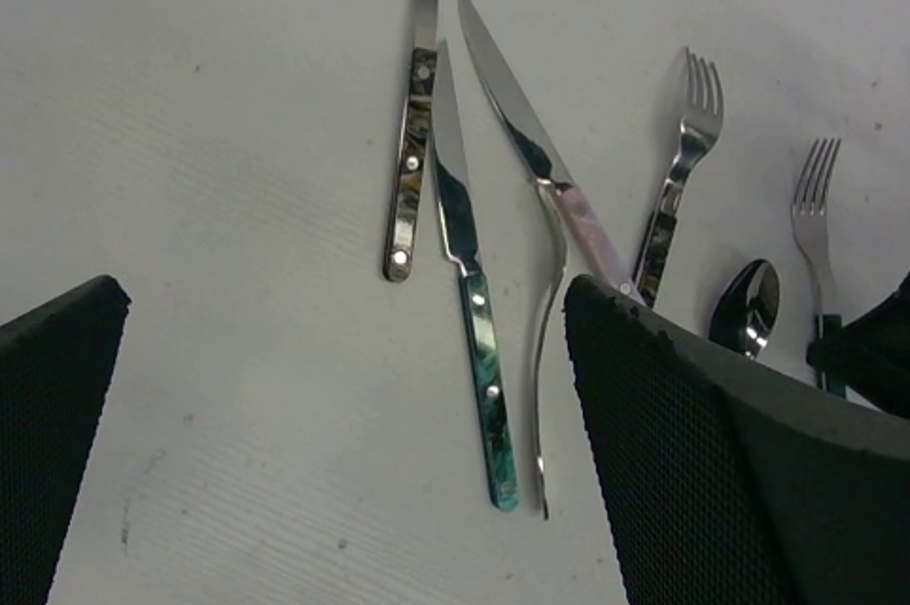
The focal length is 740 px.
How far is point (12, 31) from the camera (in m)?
0.325
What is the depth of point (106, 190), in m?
0.328
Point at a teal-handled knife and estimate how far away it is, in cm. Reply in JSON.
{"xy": [458, 222], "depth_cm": 36.8}
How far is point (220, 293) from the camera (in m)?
0.336
